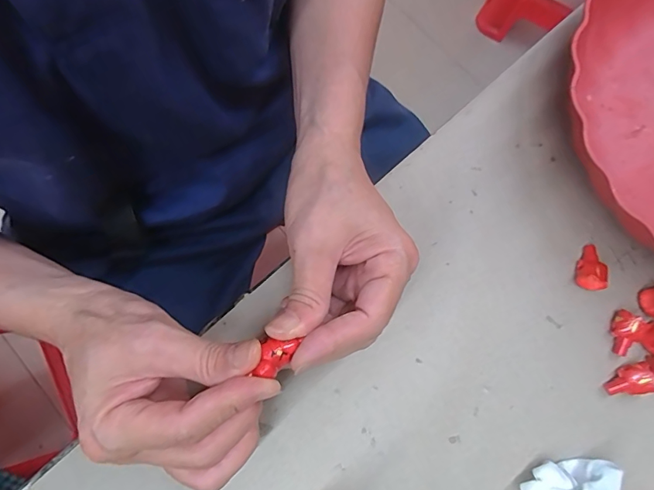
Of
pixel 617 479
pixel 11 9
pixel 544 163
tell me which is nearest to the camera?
pixel 11 9

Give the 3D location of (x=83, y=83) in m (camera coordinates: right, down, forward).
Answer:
(-0.115, -0.076, 0.213)

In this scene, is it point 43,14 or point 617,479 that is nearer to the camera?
point 43,14

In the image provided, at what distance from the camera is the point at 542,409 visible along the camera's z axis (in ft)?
0.839

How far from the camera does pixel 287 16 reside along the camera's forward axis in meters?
0.300

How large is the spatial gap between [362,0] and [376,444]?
10.82 inches

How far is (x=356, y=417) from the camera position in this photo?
0.837 ft

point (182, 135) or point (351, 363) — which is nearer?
point (351, 363)

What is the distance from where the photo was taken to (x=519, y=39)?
42.19 inches

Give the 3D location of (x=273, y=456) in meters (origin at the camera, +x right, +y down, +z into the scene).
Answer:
(-0.030, 0.120, 0.253)

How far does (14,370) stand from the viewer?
3.090ft

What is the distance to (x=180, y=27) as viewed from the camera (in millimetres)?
225

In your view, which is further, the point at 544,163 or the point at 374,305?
the point at 544,163

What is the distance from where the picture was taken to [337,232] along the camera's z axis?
0.705 feet

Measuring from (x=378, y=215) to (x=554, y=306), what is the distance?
0.131m

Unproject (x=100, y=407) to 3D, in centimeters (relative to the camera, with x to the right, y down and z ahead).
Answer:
(-9.7, 7.0, 19.5)

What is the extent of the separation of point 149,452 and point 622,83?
35.3 centimetres

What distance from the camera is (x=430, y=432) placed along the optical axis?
252mm

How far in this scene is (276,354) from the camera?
0.668ft

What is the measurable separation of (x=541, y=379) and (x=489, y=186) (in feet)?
0.396

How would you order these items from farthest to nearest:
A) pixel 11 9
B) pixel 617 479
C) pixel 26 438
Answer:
pixel 26 438
pixel 617 479
pixel 11 9

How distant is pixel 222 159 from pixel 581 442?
0.305 metres

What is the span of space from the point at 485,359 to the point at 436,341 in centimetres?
3.1
